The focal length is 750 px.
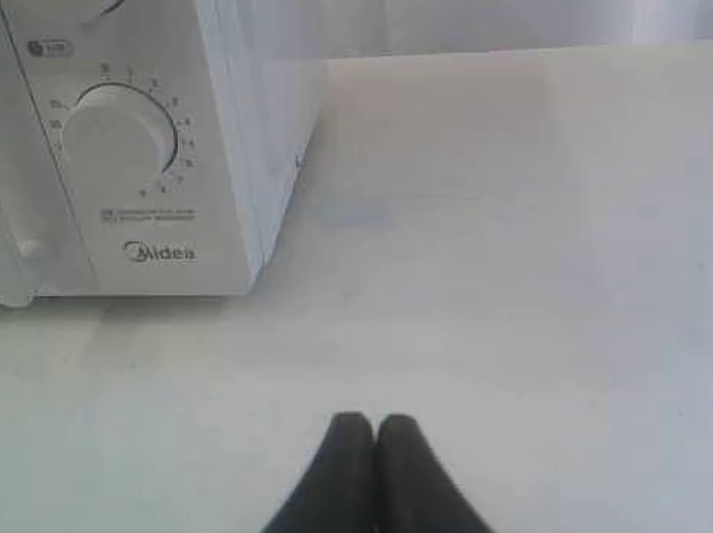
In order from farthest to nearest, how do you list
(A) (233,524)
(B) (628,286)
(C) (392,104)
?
(C) (392,104) → (B) (628,286) → (A) (233,524)

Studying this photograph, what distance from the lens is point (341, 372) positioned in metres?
0.352

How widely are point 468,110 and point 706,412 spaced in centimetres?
33.5

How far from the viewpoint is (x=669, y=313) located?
1.190 ft

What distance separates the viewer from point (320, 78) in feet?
1.961

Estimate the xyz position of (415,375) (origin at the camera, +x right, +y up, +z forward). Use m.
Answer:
(0.028, -0.051, 0.347)

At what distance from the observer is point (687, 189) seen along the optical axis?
1.496ft

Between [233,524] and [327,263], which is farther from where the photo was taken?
[327,263]

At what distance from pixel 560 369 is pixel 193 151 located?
0.634 feet

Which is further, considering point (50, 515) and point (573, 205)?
point (573, 205)

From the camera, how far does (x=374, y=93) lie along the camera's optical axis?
2.069 ft

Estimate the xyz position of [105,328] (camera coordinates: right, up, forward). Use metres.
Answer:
(-0.132, -0.033, 0.399)

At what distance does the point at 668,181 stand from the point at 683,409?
19.8 cm

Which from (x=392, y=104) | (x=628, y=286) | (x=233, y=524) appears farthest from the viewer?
(x=392, y=104)

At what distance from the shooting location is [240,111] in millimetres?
363

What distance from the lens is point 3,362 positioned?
384 mm

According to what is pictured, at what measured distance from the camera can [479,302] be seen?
38.5 cm

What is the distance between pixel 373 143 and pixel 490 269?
0.601 ft

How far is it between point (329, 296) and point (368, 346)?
4.8 cm

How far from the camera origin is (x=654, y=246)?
0.411 meters

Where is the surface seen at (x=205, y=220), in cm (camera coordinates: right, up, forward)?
(-7.3, 2.2, 36.4)

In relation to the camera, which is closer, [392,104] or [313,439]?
[313,439]

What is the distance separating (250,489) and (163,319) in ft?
0.424
